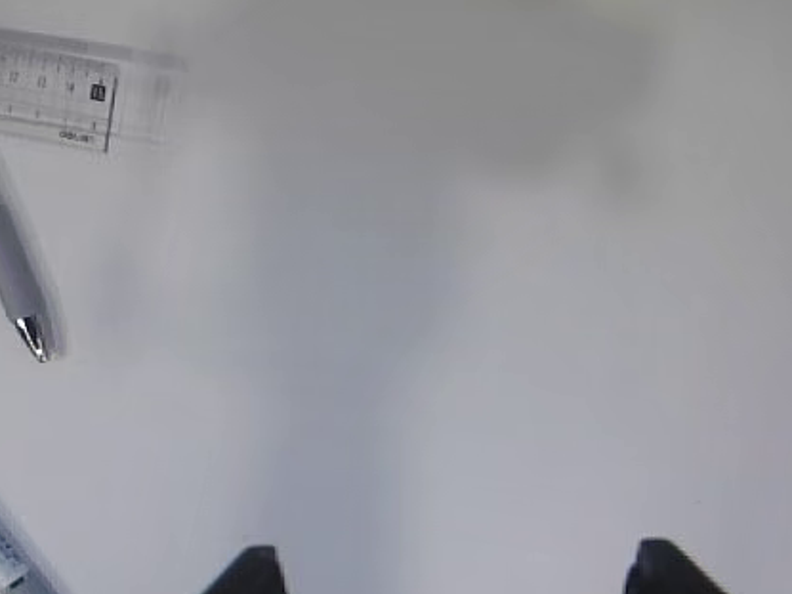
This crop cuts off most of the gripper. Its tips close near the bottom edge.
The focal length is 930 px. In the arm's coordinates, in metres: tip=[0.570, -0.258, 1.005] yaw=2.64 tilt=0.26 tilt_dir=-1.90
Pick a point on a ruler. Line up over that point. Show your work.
Ruler: at (81, 94)
Where the gripper would land: (465, 344)
Gap right in the image ≈ -0.126 m
Gap up in the image ≈ 0.082 m
Image right, in the arm's axes = (cos(yaw), sin(yaw)) = (cos(2.64), sin(2.64)) = (-0.877, 0.481)
Image up, in the arm's axes = (-sin(yaw), cos(yaw)) = (-0.481, -0.877)
Move = gap right × image right + gap up × image up = -0.126 × (-0.877, 0.481) + 0.082 × (-0.481, -0.877) = (0.071, -0.133) m
Goal = tip + move = (0.570, -0.258) + (0.071, -0.133) = (0.641, -0.391) m
Distance to move = √(0.071² + (-0.133)²) = 0.151 m
Lined up before the move (within 0.02 m)? 0.151 ≥ 0.02, so no
